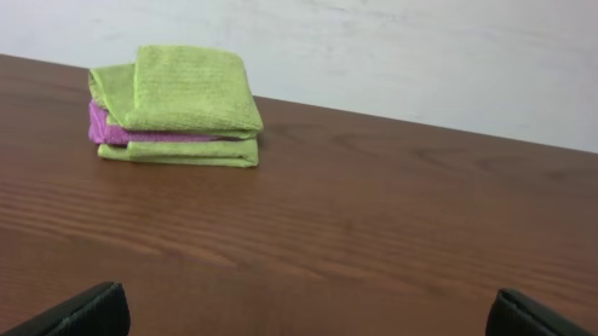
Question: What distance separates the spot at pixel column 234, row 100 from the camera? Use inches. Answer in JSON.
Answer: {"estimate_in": 17.2}

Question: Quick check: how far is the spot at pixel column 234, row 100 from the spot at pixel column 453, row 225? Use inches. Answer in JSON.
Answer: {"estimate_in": 10.7}

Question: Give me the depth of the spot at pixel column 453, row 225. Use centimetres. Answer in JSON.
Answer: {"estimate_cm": 41.2}

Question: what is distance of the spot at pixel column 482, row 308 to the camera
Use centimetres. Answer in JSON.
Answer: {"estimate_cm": 32.1}

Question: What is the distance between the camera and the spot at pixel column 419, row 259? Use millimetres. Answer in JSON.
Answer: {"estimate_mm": 361}

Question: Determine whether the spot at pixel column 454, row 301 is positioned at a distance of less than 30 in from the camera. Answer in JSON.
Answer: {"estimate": true}

